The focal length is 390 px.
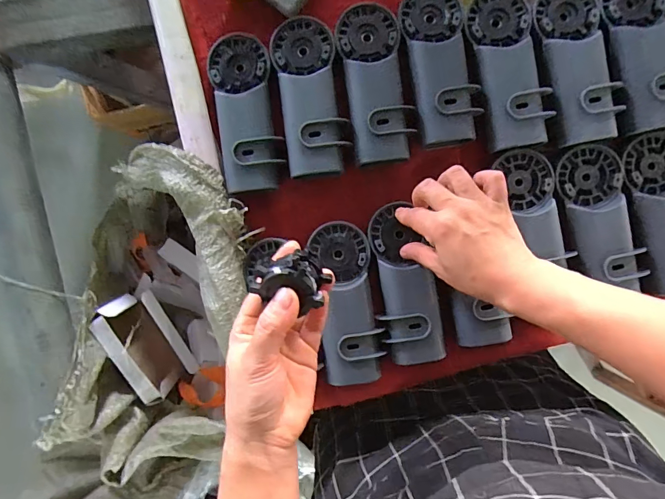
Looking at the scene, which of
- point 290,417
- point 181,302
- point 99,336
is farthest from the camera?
point 181,302

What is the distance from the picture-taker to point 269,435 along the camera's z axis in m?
0.263

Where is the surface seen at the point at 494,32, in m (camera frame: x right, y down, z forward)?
(0.165, -0.220, 0.396)

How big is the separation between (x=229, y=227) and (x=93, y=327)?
26.5 centimetres

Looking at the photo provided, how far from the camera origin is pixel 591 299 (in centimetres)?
27.1

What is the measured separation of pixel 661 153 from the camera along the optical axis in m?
0.398

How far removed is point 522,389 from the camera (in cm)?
47.6

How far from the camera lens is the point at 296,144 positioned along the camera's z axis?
385mm

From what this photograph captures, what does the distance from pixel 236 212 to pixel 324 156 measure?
105 mm

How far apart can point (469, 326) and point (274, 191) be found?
9.47 inches

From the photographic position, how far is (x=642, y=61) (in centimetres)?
37.8

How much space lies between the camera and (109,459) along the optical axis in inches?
19.80

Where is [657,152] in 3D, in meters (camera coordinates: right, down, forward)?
(0.333, -0.100, 0.398)

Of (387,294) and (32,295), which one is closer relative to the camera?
(387,294)

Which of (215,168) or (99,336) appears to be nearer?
(215,168)

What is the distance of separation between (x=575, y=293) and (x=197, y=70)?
0.408m

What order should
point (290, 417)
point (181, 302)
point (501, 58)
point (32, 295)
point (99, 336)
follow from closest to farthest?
point (290, 417) → point (501, 58) → point (32, 295) → point (99, 336) → point (181, 302)

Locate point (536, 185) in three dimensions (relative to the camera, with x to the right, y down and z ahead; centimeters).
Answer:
(21.0, -6.6, 40.2)

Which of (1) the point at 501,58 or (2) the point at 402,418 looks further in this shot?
(2) the point at 402,418

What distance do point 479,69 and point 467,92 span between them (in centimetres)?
2.8

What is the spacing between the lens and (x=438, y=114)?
0.382m

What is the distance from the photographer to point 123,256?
0.627 metres

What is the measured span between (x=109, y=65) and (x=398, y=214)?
507 mm
